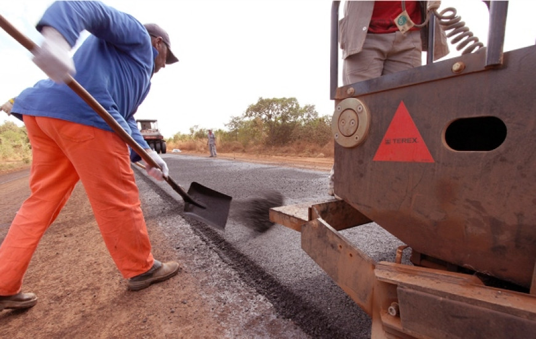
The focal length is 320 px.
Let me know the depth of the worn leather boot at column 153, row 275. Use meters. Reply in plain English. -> Roughly 1.66 metres.
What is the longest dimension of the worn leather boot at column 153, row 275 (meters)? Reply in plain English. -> Around 0.29 metres long.
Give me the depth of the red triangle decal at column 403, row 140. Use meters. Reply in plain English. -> Maybe 0.99 metres.
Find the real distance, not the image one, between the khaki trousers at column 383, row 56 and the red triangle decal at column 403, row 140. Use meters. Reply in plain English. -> About 0.97 metres.
